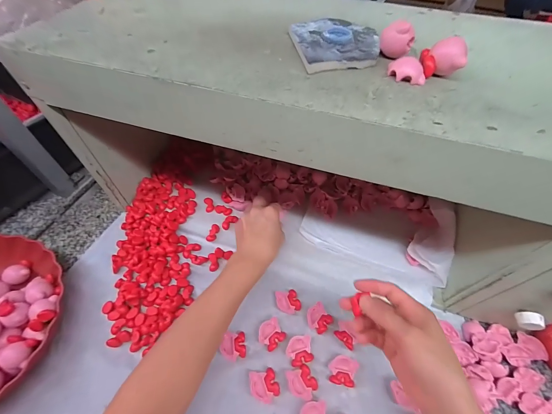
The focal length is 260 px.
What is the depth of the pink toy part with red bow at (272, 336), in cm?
35.8
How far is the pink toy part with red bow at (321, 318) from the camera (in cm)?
37.2
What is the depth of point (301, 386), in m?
0.321
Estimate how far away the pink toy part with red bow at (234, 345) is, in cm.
34.4
